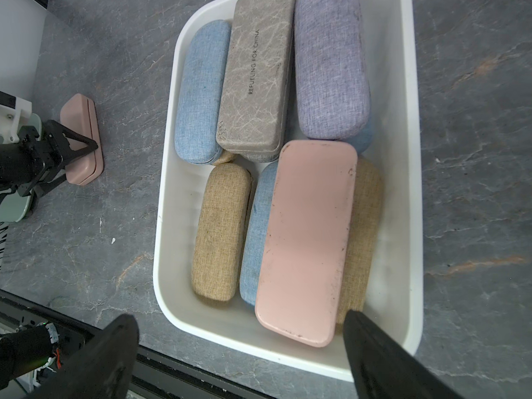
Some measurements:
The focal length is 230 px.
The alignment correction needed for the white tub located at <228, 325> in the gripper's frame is 1.4 centimeters left and 13.2 centimeters down.
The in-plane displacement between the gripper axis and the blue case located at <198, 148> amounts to 4.9 centimeters left and 1.7 centimeters up.
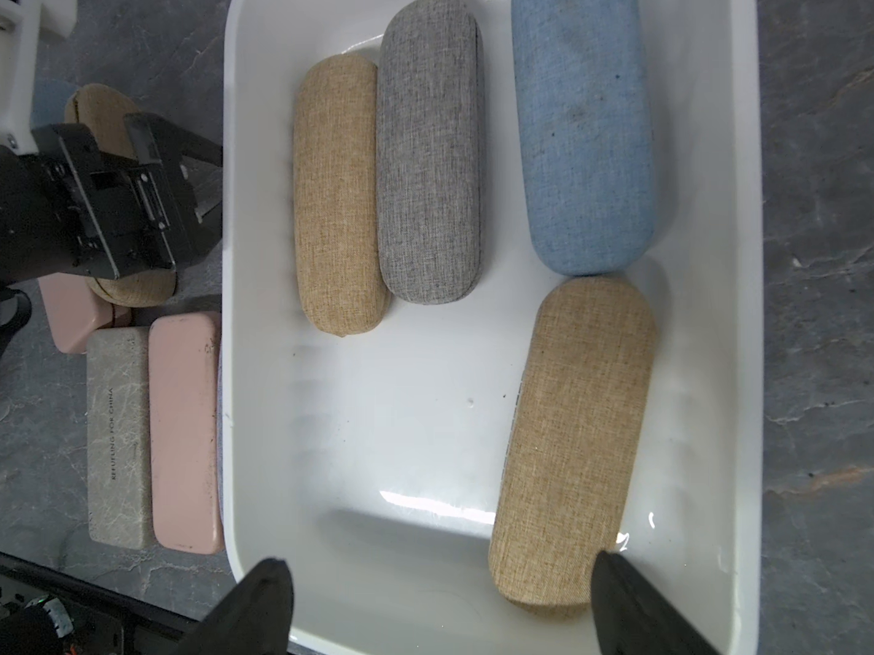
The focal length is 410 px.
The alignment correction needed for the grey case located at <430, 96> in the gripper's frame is 0.8 centimeters left and 9.9 centimeters up.
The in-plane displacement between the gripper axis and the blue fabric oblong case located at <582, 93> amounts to 6.5 centimeters right and 9.9 centimeters up.
